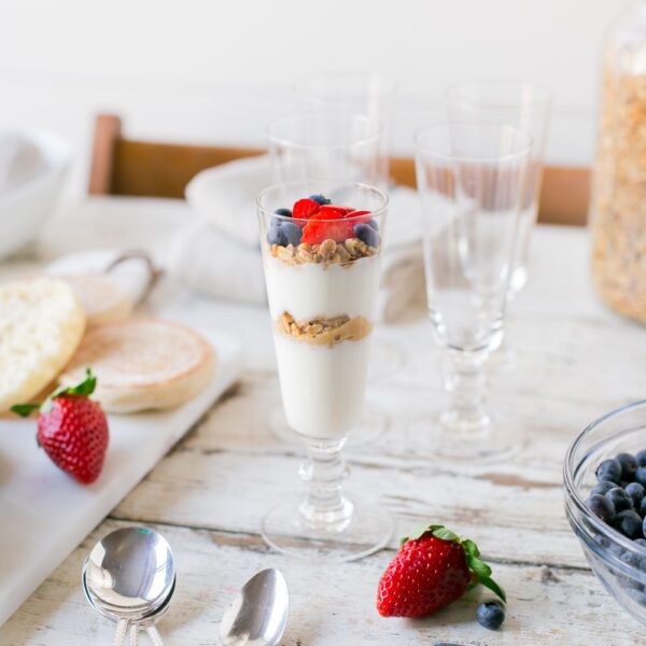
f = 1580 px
Between the glass foot near (327, 535) and the empty glass near (471, 266), the greater distance from the camera belongs to the empty glass.
The segment joining the parfait glass near (322, 357) and the glass foot near (327, 535) has a length of 90mm.
The distance separating the empty glass near (471, 266) and the strawberry with green leaves near (432, 574) is roughly 239mm.
Judging by eye, the parfait glass near (322, 357) is 723mm from the camera.
